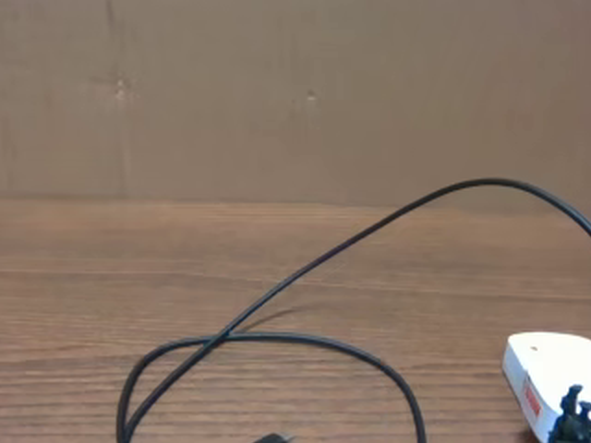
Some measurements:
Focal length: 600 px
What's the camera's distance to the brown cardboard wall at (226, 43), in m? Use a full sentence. The z-distance from the camera to the brown cardboard wall at (226, 43) is 0.572 m.
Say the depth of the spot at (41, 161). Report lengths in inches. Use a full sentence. The spot at (41, 161) has a depth from the camera of 24.5 in.
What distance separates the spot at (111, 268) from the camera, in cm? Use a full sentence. Along the camera's viewing axis, the spot at (111, 268) is 50.1 cm out.
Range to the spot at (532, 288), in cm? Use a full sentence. The z-distance from the camera to the spot at (532, 288) is 49.9 cm.
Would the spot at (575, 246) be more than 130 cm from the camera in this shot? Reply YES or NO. NO
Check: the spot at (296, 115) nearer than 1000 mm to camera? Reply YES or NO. YES
